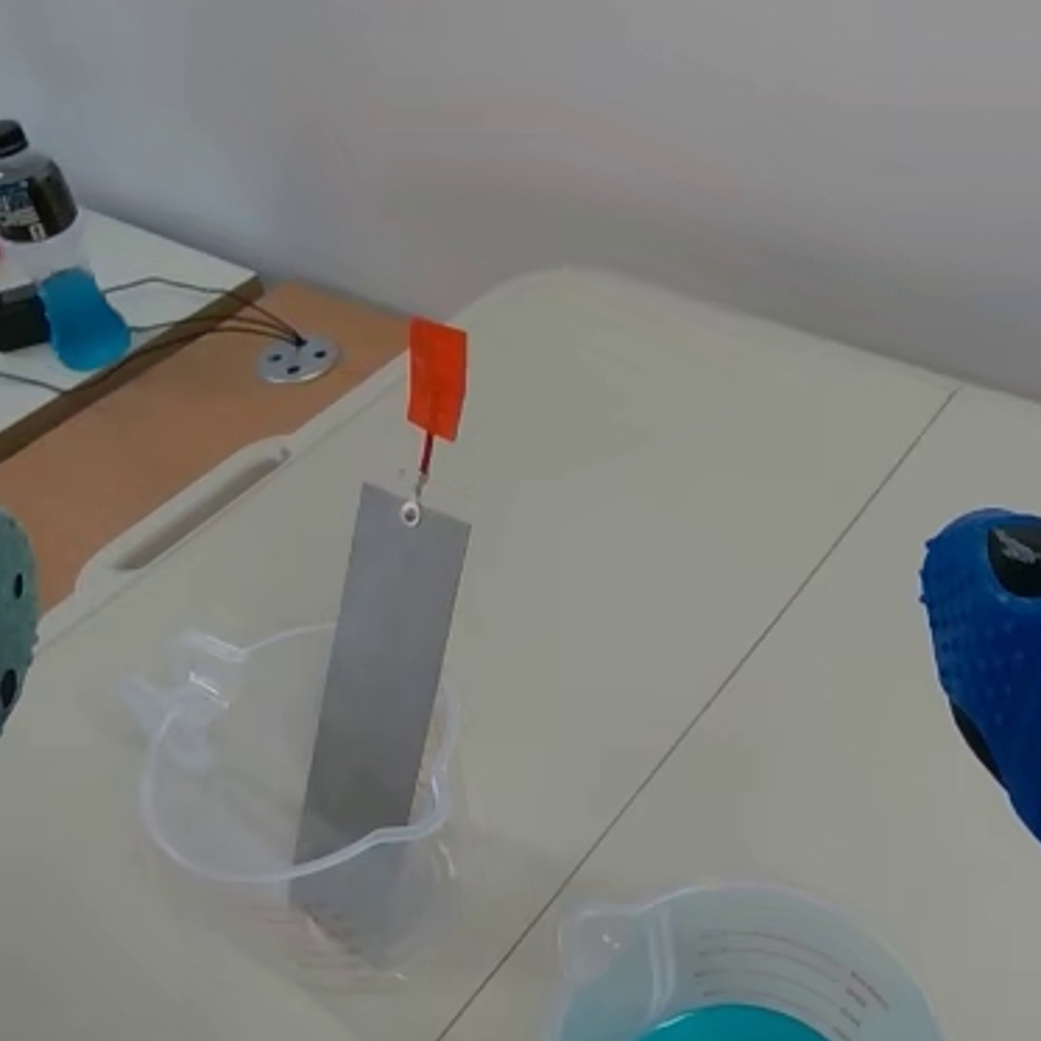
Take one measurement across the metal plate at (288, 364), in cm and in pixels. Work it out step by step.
Physical span ≈ 8.1 cm
Opposite edges: (257, 367), (342, 352)
Apparent span = √((342 - 257)² + (367 - 352)²) = 86 px
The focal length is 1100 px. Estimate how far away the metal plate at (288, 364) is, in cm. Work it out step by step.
Distance from the camera = focal length × physical span / apparent span = 1100 × 8.1 / 86 = 103.6 cm
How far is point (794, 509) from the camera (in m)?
0.514
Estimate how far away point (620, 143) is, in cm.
79.1
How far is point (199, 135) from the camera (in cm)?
108.6
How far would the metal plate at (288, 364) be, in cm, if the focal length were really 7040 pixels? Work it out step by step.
Distance from the camera = focal length × physical span / apparent span = 7040 × 8.1 / 86 = 663.1 cm
